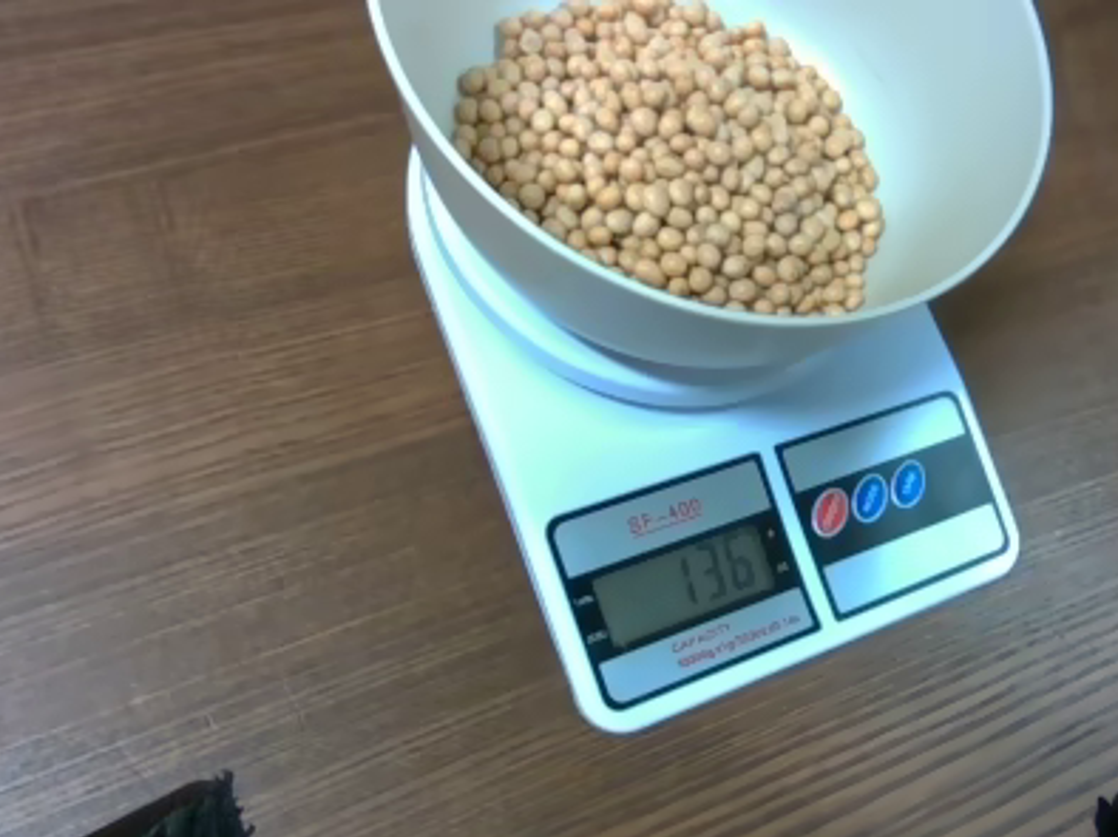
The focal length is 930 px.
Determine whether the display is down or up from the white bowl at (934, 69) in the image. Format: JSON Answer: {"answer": "down"}
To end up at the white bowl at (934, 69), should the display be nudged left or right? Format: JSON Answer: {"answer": "right"}
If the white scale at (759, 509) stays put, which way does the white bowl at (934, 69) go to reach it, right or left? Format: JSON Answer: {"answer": "left"}
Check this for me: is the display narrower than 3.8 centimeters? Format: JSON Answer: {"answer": true}
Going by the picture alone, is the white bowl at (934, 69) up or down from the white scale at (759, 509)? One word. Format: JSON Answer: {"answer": "up"}
